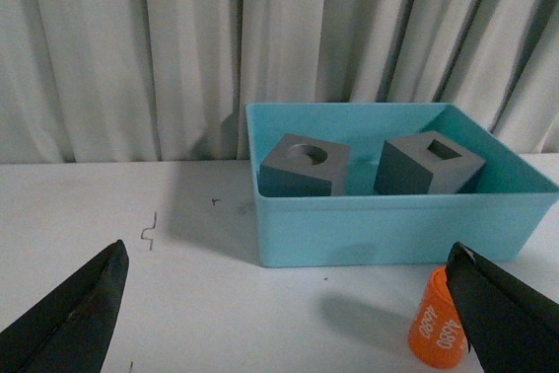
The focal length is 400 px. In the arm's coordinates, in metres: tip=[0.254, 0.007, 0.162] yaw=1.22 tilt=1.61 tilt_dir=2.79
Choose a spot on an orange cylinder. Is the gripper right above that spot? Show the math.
Orange cylinder: at (437, 339)
Where the gripper would land: below the image
Gap right in the image: about 0.159 m
Gap up in the image: about 0.137 m
Image right, in the arm's axes = (cos(yaw), sin(yaw)) = (cos(1.22), sin(1.22)) = (0.344, 0.939)
Image up, in the arm's axes = (-sin(yaw), cos(yaw)) = (-0.939, 0.344)
Move = gap right * image right + gap up * image up = 0.159 * (0.344, 0.939) + 0.137 * (-0.939, 0.344) = (-0.074, 0.196) m
Goal = tip + move = (0.254, 0.007) + (-0.074, 0.196) = (0.180, 0.203) m
Distance to move = sqrt((-0.074)^2 + 0.196^2) = 0.210 m
Lined up (within 0.02 m)? 0.210 >= 0.02, so no
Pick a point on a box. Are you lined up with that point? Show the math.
Box: at (360, 227)
Where the gripper would land: below the image
Gap right in the image: about 0.118 m
Gap up in the image: about 0.245 m
Image right, in the arm's axes = (cos(yaw), sin(yaw)) = (cos(1.22), sin(1.22)) = (0.344, 0.939)
Image up, in the arm's axes = (-sin(yaw), cos(yaw)) = (-0.939, 0.344)
Move = gap right * image right + gap up * image up = 0.118 * (0.344, 0.939) + 0.245 * (-0.939, 0.344) = (-0.189, 0.195) m
Goal = tip + move = (0.254, 0.007) + (-0.189, 0.195) = (0.065, 0.202) m
Distance to move = sqrt((-0.189)^2 + 0.195^2) = 0.272 m
Lined up (within 0.02 m)? 0.272 >= 0.02, so no
